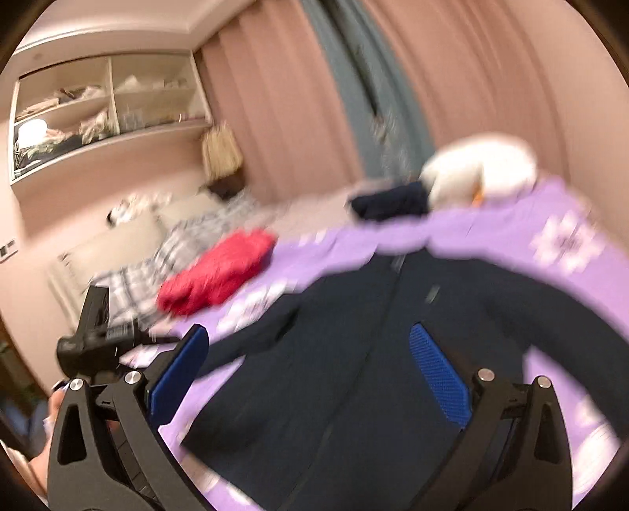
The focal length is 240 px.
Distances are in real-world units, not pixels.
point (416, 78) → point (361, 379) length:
1476 mm
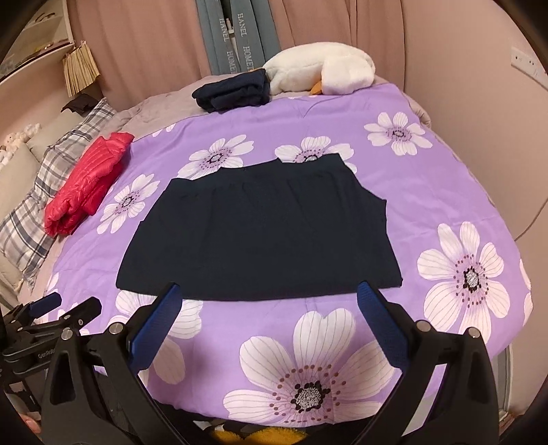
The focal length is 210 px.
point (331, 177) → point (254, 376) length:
387 mm
